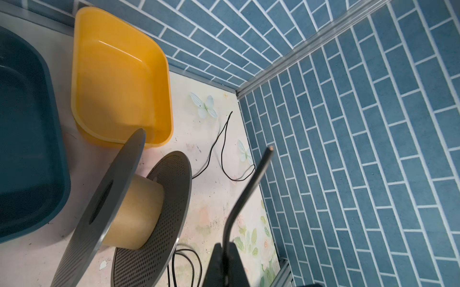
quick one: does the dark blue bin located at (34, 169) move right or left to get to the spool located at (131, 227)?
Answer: right
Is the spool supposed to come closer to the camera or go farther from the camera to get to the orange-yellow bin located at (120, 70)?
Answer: farther
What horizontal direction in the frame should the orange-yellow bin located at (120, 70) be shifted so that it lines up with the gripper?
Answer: right
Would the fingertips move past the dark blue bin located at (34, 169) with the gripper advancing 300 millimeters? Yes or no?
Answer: yes
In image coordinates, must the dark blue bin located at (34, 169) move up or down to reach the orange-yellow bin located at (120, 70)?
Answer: up
